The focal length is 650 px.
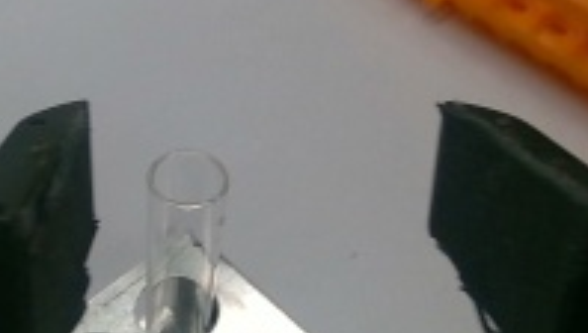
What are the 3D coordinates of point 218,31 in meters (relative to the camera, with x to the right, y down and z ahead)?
(-0.039, -0.068, 0.320)

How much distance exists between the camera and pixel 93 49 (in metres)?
0.296

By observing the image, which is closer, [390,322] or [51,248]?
[51,248]

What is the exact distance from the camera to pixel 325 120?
11.53 inches

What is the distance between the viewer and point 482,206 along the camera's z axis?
0.097 meters

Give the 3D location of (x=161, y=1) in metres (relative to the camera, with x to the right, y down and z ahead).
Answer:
(-0.069, -0.086, 0.327)

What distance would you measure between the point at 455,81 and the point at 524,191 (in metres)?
0.247

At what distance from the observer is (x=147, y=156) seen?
0.262 meters

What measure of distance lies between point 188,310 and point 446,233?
0.188 ft

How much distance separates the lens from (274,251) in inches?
9.66

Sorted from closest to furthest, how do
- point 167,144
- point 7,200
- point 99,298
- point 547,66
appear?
1. point 7,200
2. point 99,298
3. point 167,144
4. point 547,66

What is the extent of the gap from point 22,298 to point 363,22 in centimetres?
29.6

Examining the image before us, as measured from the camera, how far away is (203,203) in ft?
0.384

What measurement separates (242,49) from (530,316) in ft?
0.809

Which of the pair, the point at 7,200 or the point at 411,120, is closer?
the point at 7,200

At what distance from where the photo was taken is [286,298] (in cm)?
23.4

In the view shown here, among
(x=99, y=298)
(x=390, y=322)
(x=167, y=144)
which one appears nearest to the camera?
(x=99, y=298)

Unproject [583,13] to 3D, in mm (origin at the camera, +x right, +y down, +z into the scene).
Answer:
(126, -68, 302)

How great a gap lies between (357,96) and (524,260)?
0.223m

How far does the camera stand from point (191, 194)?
117 millimetres

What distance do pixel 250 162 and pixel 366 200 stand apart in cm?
4.9

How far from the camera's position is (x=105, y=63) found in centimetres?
29.1

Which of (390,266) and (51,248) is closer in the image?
(51,248)
